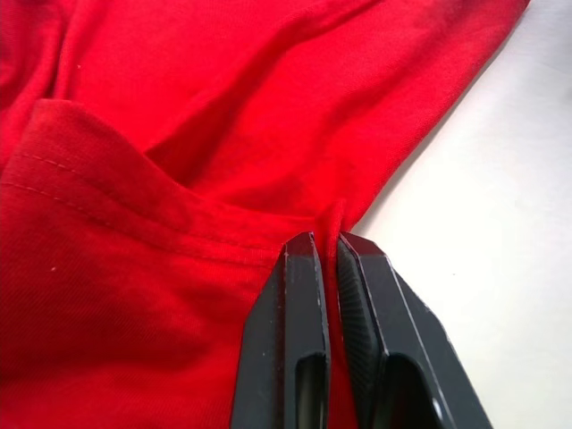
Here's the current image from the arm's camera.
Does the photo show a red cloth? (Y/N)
Y
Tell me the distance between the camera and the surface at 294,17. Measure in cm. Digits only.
13.7
